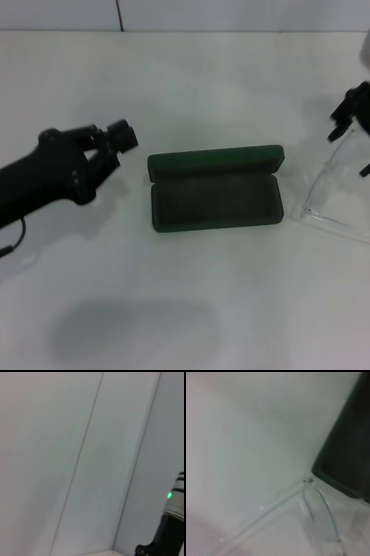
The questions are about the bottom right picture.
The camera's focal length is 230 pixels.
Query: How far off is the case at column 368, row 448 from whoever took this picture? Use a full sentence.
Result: The case at column 368, row 448 lies at roughly 27 cm from the camera.
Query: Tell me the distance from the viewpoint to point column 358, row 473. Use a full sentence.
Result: Point column 358, row 473 appears at a camera distance of 26 cm.
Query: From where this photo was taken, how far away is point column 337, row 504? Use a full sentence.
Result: The camera is separated from point column 337, row 504 by 26 cm.
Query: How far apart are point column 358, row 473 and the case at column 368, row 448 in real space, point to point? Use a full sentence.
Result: As the crow flies, point column 358, row 473 to the case at column 368, row 448 is 3 cm.
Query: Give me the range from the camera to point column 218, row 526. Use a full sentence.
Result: The range from the camera to point column 218, row 526 is 24 cm.
